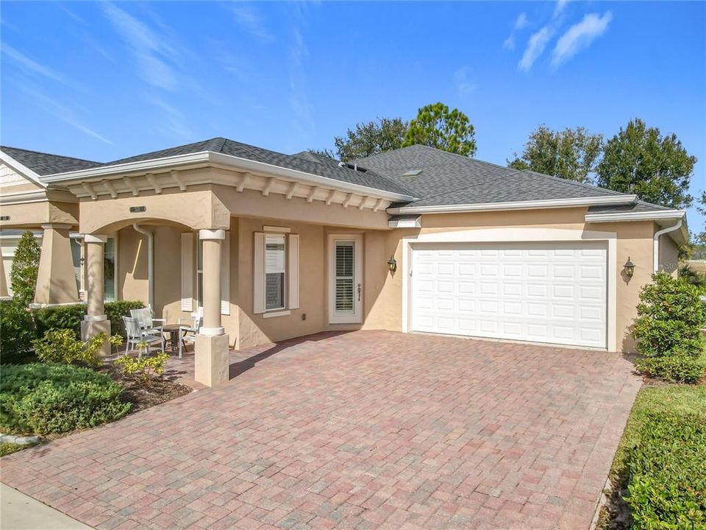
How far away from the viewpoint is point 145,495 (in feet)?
13.3

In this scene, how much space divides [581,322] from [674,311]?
199cm

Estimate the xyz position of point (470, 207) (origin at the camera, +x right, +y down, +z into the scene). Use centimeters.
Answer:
(263, -128, 1066)

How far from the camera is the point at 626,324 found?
947cm

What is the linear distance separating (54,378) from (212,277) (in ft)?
7.97

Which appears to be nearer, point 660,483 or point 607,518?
point 660,483

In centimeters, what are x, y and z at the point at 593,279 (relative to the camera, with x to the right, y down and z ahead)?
(495, 30, 979)

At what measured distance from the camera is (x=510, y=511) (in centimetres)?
383

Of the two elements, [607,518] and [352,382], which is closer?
[607,518]

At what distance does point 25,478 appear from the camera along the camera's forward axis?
4.39 meters

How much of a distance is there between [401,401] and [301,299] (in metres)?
5.22

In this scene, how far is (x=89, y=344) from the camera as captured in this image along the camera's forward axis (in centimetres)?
827

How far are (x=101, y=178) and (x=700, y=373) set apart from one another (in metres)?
10.3

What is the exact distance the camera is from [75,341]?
7816 mm

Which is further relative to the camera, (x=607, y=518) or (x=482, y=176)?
(x=482, y=176)

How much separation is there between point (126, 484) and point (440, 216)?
870 cm

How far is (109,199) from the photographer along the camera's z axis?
861cm

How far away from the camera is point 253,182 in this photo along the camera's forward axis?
25.2ft

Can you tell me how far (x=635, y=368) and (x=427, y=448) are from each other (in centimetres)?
537

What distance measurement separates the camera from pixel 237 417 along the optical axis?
234 inches

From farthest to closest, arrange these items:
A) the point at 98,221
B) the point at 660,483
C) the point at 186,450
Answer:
the point at 98,221 → the point at 186,450 → the point at 660,483

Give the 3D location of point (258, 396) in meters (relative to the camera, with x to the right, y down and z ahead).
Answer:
(-1.35, 1.88, 6.79)

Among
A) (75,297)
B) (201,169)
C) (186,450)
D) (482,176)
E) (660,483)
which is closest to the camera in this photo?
(660,483)
